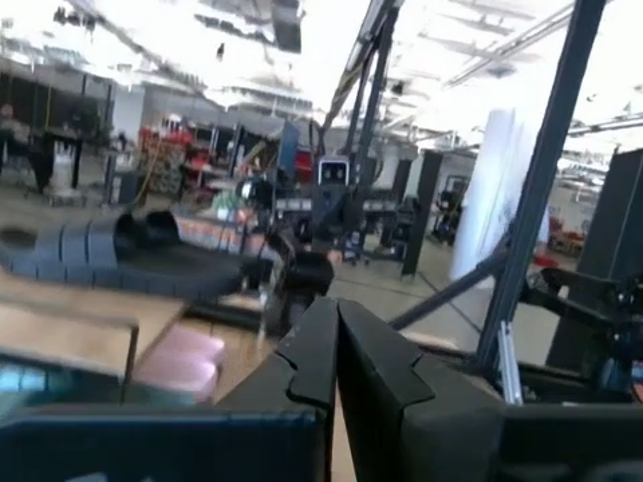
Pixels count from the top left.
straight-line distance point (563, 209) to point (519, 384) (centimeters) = 450.9
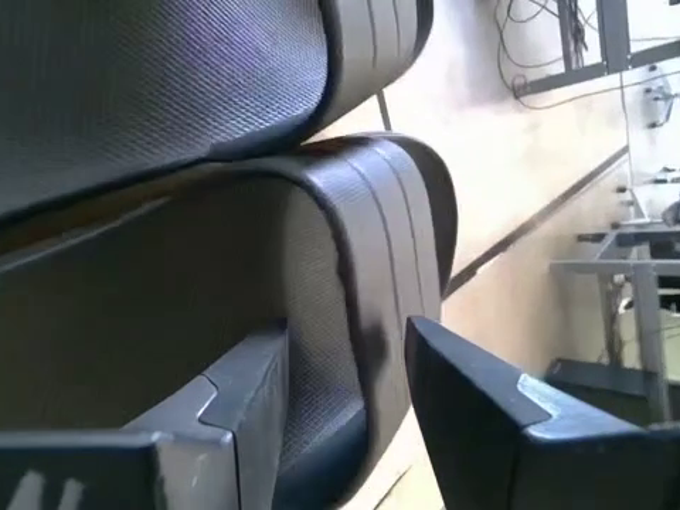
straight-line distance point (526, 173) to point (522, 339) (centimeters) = 100.3
